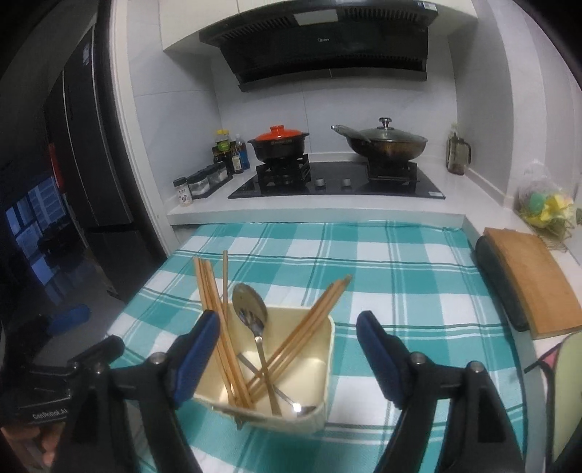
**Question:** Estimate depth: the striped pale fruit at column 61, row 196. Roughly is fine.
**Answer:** not found

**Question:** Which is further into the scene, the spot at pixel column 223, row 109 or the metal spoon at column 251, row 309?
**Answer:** the spot at pixel column 223, row 109

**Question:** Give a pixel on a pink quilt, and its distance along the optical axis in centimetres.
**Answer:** no pink quilt visible

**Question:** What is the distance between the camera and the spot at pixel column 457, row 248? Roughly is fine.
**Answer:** 46 centimeters

